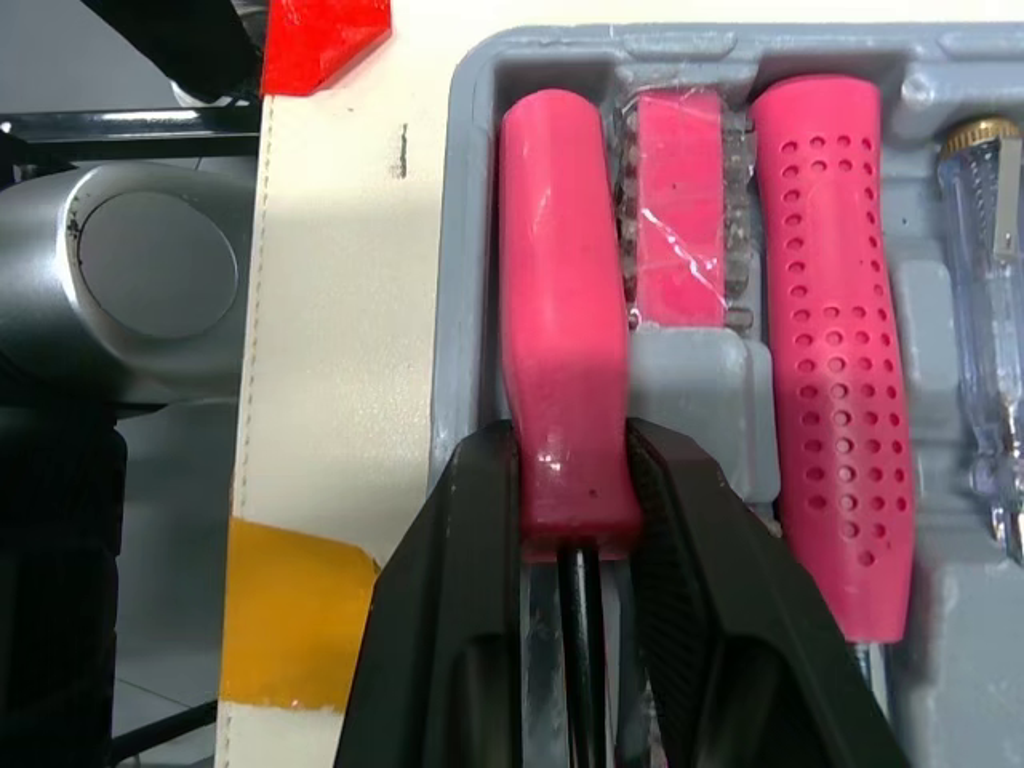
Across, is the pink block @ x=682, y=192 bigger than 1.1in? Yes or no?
No.
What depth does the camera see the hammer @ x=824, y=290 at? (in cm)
10.3
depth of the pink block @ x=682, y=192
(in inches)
4.3
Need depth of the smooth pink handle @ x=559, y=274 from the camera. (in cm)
10.0
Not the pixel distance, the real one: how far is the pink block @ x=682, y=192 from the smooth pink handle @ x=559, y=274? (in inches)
1.2
